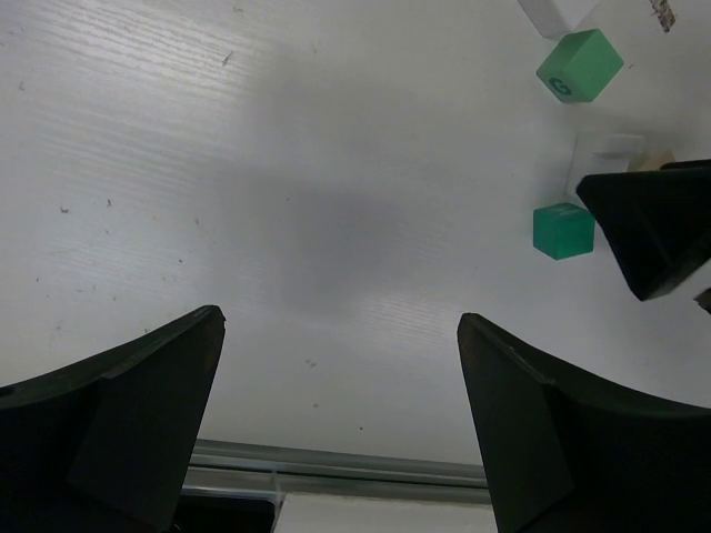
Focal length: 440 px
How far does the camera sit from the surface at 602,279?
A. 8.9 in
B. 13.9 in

B

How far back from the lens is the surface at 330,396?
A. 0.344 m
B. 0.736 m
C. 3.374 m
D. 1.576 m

A

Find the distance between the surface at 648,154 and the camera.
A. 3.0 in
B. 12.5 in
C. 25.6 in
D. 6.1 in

B

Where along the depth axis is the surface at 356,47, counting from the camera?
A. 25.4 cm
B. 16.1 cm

A

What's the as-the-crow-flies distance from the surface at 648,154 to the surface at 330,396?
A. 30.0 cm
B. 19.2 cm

A

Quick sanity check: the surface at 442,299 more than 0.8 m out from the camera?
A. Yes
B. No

B

